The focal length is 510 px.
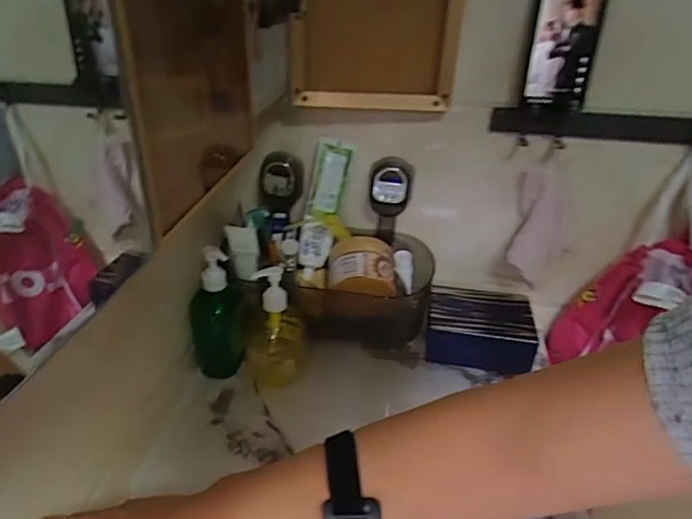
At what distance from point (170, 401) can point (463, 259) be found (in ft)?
1.645

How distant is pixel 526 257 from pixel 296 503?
0.559 metres

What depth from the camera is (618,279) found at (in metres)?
0.744

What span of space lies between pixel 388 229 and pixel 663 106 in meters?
0.397

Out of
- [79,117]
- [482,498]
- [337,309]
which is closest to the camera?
[482,498]

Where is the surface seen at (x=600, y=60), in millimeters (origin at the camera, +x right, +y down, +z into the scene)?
(316, -247, 648)

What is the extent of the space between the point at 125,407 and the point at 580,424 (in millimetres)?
630

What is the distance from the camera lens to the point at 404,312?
76.4 cm

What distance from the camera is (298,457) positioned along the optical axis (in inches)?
13.52

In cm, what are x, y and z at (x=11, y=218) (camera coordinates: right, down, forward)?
(-54.5, -6.6, 80.3)

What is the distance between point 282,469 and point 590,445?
0.617 feet

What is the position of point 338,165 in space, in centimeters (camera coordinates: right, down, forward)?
(-1.3, -14.2, 77.0)

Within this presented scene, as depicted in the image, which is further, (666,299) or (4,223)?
(4,223)

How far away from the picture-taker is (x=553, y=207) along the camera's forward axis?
2.420 ft

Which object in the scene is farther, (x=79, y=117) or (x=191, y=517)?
(x=79, y=117)

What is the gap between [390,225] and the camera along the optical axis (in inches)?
32.10

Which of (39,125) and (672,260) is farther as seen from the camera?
(39,125)

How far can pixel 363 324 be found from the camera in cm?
76.1

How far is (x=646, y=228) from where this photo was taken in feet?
2.414

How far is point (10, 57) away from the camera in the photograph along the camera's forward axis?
2.410 ft

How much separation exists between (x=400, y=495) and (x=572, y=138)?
1.826ft

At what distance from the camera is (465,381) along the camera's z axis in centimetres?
76.0

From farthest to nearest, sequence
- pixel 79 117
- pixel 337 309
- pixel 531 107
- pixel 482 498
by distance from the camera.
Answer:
pixel 79 117 > pixel 337 309 > pixel 531 107 > pixel 482 498
